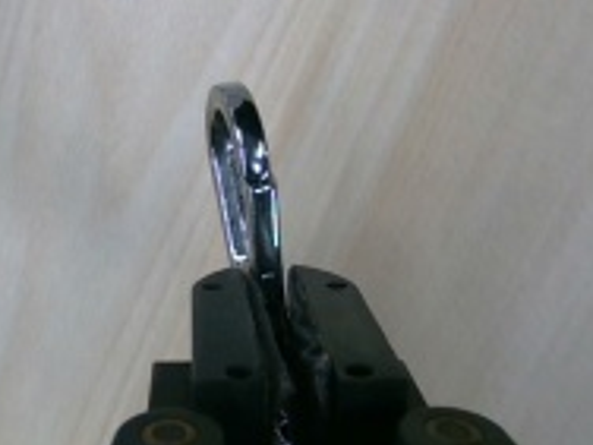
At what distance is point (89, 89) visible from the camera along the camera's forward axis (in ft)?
0.50

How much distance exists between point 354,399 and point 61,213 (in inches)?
4.06

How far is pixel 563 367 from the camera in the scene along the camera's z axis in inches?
6.43

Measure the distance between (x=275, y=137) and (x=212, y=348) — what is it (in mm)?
80

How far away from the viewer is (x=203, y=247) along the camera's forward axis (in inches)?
6.20

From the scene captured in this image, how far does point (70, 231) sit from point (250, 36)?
0.06 meters

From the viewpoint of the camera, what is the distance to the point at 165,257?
0.16 meters

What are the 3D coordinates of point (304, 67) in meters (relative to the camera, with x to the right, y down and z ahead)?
(0.001, -0.033, 0.153)

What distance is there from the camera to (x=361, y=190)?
0.16m

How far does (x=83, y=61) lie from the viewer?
151 millimetres

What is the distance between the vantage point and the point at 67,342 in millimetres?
159

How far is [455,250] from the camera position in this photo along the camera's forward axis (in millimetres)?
159

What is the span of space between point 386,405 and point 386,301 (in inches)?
3.34

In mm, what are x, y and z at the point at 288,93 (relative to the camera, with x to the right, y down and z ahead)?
(-2, -28, 154)

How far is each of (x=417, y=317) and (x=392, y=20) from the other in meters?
0.07

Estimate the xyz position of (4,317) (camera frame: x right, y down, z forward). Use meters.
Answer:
(-0.071, 0.023, 0.158)

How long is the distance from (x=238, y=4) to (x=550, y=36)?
6.6 cm

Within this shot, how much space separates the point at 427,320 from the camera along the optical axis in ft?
0.53
